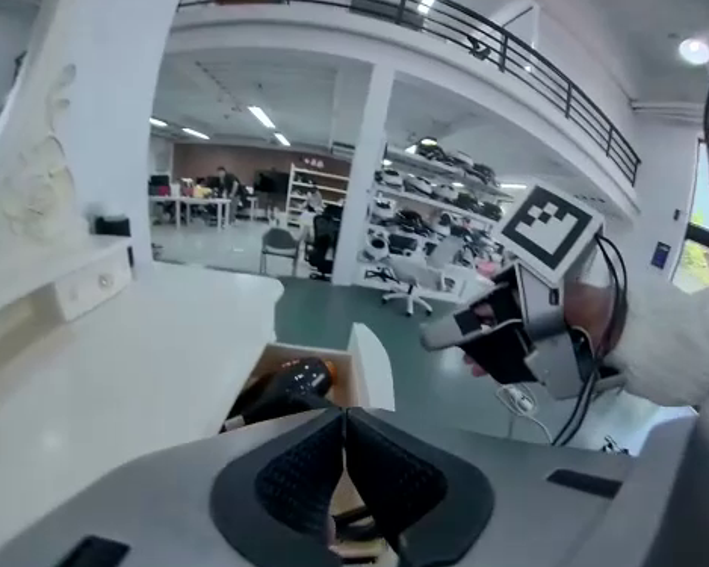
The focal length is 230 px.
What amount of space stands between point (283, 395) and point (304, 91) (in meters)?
3.988

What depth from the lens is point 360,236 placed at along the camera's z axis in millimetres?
2447

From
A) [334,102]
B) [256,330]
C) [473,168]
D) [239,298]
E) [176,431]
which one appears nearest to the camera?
[176,431]

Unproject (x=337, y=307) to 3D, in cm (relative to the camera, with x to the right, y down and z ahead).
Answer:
(-15.8, 23.2, 217.1)

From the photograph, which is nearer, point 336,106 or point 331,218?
point 331,218

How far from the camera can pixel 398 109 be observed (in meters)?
2.820

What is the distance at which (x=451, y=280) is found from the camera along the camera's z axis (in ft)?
10.021

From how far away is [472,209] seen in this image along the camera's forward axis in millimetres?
2659

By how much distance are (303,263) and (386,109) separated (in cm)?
213.5

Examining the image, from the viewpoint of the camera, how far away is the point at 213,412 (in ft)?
0.610

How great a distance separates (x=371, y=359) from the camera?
380mm

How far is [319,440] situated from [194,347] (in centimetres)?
26.9

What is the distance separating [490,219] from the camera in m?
2.709

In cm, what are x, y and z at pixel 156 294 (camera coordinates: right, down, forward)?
(-36.7, 1.5, 33.9)

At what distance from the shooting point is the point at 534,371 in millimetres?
151

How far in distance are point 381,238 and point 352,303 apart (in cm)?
89.5

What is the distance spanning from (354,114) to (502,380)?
415.4 centimetres

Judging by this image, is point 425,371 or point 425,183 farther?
point 425,183

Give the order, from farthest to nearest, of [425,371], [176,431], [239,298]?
1. [425,371]
2. [239,298]
3. [176,431]

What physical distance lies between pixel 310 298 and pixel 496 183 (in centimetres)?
262.7

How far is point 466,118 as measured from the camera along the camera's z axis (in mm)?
2561

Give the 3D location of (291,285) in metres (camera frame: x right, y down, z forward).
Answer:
(-0.705, 0.013, 2.481)

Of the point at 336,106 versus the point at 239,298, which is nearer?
the point at 239,298
